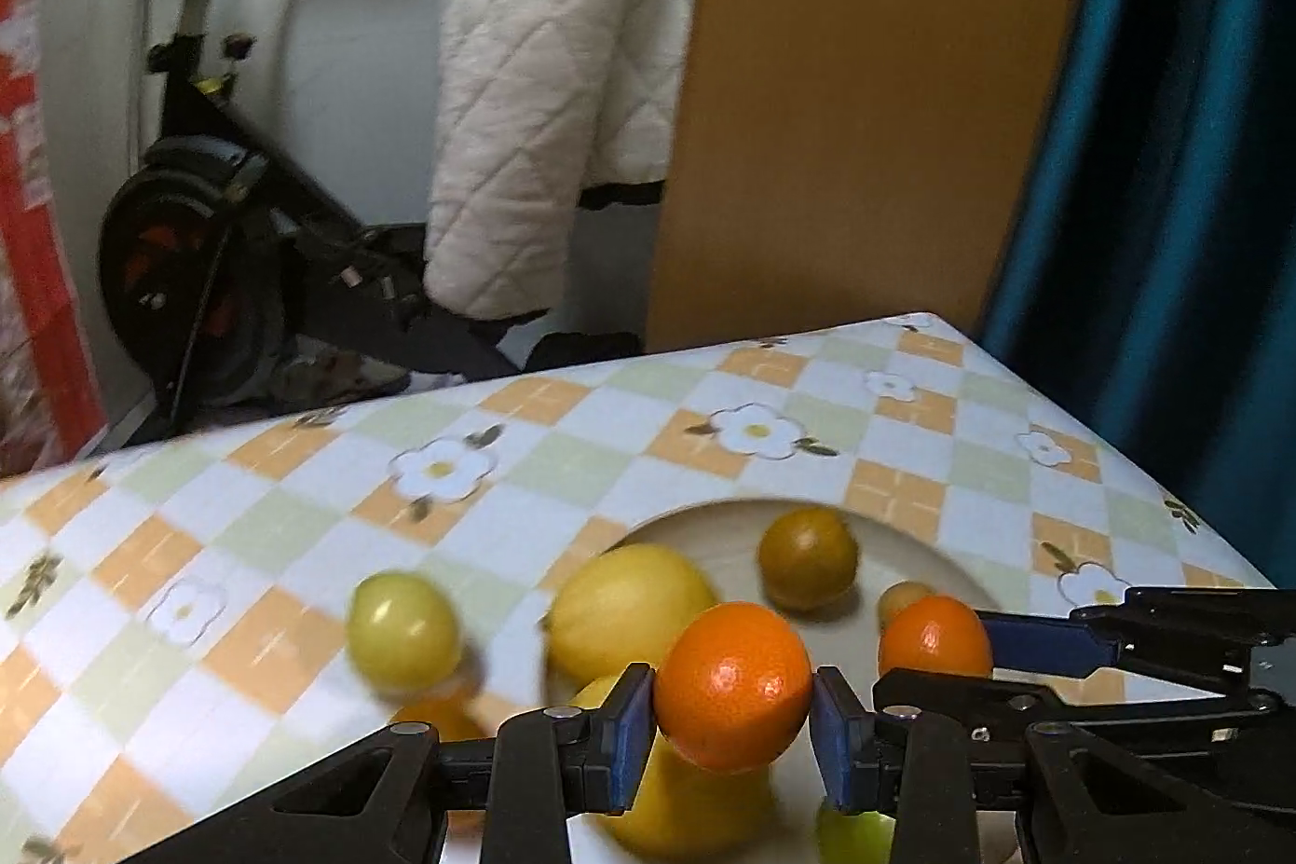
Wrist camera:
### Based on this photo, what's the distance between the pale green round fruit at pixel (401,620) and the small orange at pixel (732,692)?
The pale green round fruit at pixel (401,620) and the small orange at pixel (732,692) are 5.5 inches apart.

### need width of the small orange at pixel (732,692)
Side to side, the width of the small orange at pixel (732,692) is about 1.3 inches.

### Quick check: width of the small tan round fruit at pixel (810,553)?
Edge to edge, the small tan round fruit at pixel (810,553) spans 1.6 inches.

